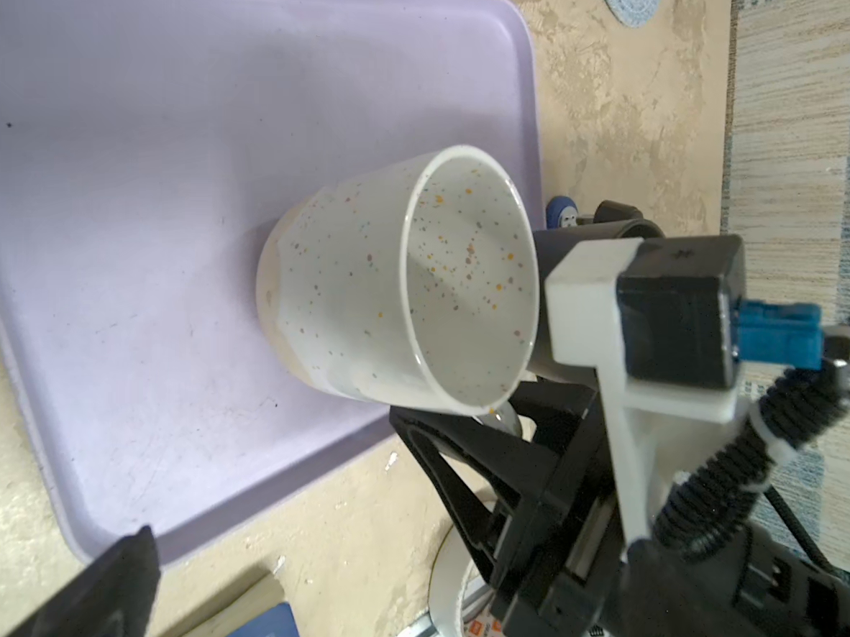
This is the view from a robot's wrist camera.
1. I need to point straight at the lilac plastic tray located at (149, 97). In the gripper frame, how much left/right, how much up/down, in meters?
0.092 m to the left; 0.066 m up.
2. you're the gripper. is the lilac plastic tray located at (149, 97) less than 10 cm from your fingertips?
no
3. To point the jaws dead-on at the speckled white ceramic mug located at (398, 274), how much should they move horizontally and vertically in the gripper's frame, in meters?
0.005 m to the right; 0.026 m up.
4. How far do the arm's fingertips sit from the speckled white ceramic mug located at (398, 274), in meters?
Roughly 0.077 m.
